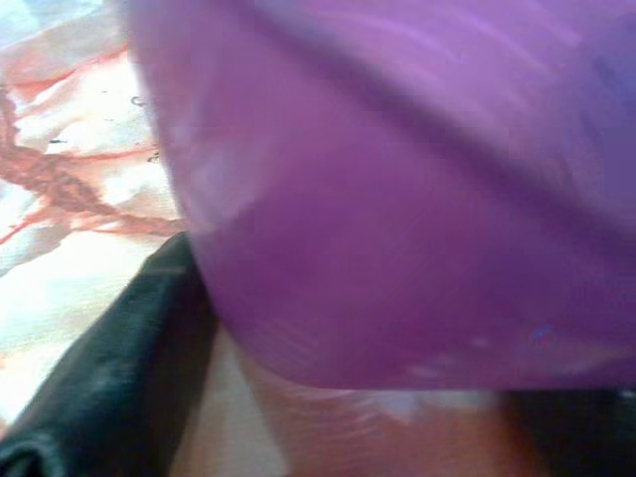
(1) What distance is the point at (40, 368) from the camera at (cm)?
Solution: Somewhere near 8.9 cm.
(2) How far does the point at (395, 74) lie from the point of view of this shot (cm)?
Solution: It's roughly 12.1 cm from the lens.
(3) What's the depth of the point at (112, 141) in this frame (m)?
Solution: 0.138 m.
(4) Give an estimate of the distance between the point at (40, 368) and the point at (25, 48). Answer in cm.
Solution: Around 17.8 cm, point to point.
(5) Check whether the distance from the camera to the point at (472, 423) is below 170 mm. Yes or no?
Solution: Yes
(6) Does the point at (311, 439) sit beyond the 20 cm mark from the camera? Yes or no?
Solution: No
